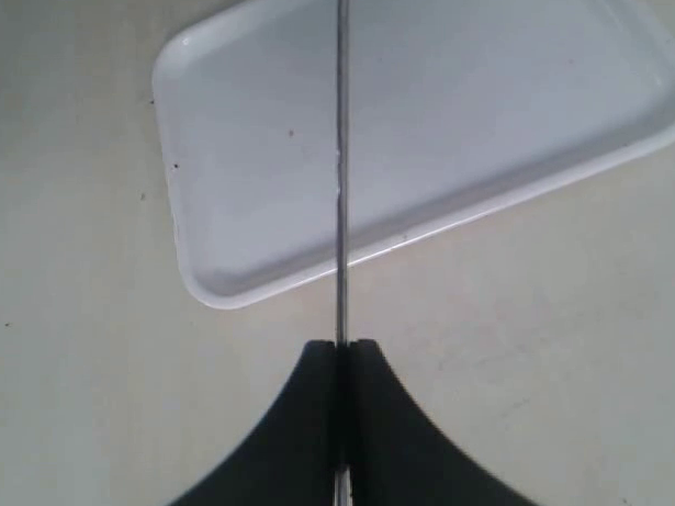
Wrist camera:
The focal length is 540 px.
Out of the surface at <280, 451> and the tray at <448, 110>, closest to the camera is the surface at <280, 451>.
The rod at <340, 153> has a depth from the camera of 28.8 cm.
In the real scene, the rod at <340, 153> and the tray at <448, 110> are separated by 6.0 cm, point to point.
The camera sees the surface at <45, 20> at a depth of 41.1 cm.
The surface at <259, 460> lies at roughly 7.3 cm from the camera.
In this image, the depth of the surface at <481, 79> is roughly 27.8 cm.
